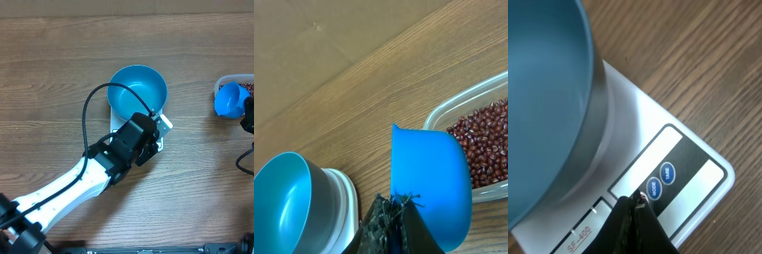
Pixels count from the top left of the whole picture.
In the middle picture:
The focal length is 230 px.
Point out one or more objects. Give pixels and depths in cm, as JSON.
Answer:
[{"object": "scoop", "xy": [430, 179], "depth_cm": 12.0}]

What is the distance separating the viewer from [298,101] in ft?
2.071

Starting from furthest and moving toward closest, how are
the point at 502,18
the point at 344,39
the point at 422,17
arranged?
the point at 344,39
the point at 422,17
the point at 502,18

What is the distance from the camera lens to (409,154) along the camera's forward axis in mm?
130

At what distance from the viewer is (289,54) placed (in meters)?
0.519

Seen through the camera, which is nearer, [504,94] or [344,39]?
[504,94]

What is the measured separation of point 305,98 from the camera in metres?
0.616

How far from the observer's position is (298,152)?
1.738 ft

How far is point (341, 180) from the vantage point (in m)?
0.369

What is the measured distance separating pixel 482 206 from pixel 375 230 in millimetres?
236

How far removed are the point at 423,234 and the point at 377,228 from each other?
13 mm

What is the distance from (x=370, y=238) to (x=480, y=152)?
205mm

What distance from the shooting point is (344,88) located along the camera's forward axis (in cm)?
52.9

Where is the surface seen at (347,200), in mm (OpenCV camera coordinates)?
(-49, 110, 348)

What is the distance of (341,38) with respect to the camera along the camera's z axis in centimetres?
49.7

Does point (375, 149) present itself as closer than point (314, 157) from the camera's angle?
Yes

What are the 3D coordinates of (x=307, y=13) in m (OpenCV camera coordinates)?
(-0.141, -0.219, 0.449)

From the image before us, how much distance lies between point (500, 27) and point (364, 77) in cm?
27.7
